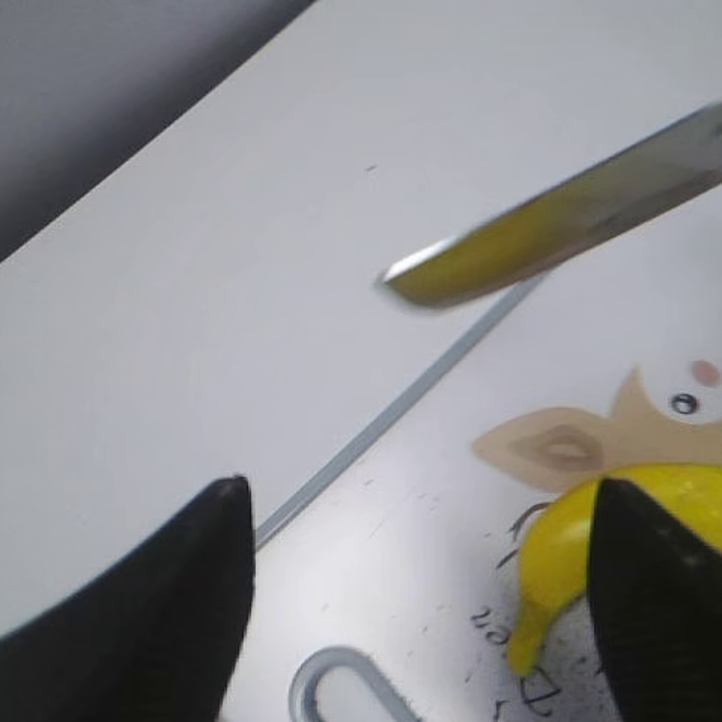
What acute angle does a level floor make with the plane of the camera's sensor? 21 deg
